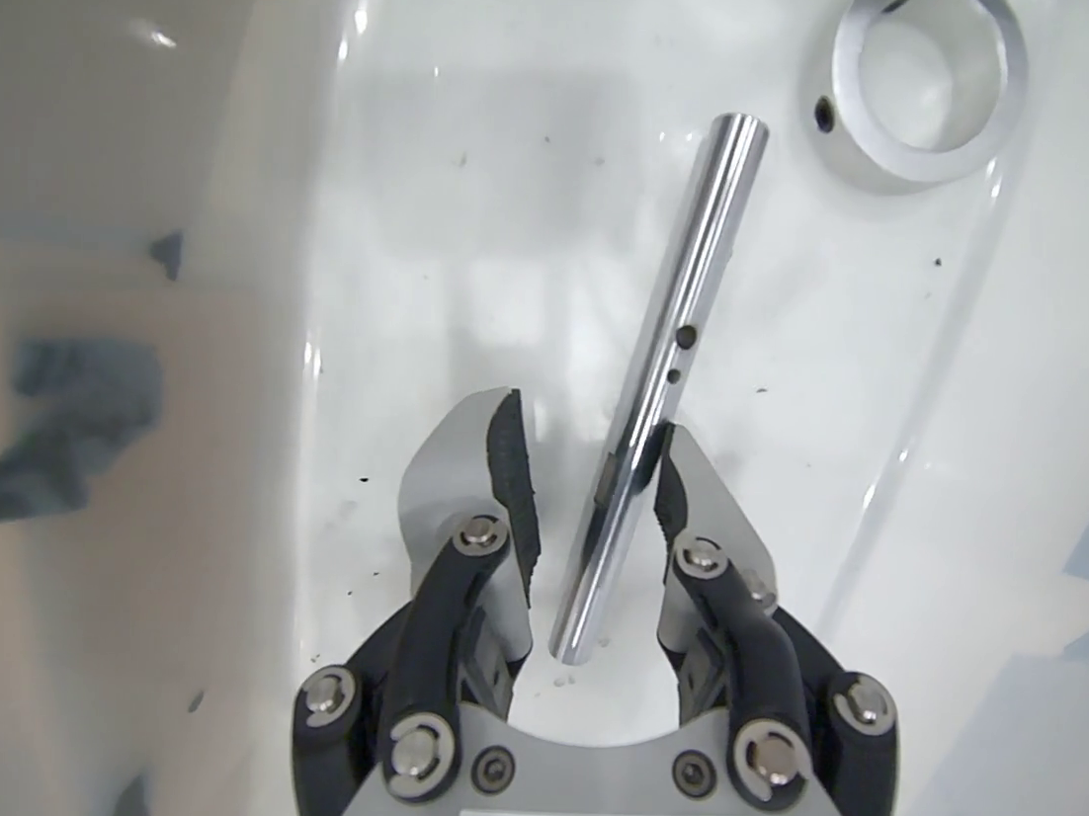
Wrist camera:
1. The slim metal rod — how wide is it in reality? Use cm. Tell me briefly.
1.5 cm, roughly.
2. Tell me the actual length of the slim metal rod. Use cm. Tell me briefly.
That's around 15.4 cm.
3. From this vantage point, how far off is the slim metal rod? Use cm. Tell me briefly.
Roughly 11.1 cm from the viewpoint.
